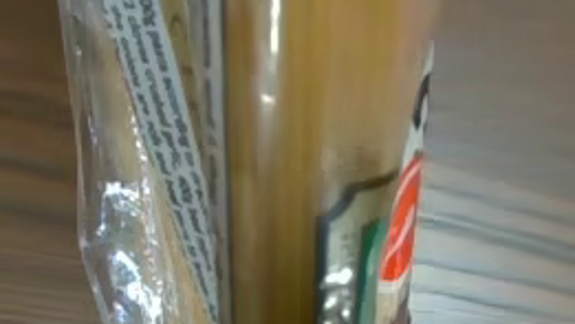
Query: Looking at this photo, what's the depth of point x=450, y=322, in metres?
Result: 0.201
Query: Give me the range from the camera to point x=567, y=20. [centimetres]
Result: 16.4
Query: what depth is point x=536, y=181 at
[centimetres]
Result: 18.4
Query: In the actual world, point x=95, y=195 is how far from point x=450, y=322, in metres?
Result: 0.106
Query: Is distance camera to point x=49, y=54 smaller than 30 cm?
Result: Yep
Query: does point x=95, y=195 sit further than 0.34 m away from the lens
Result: Nope
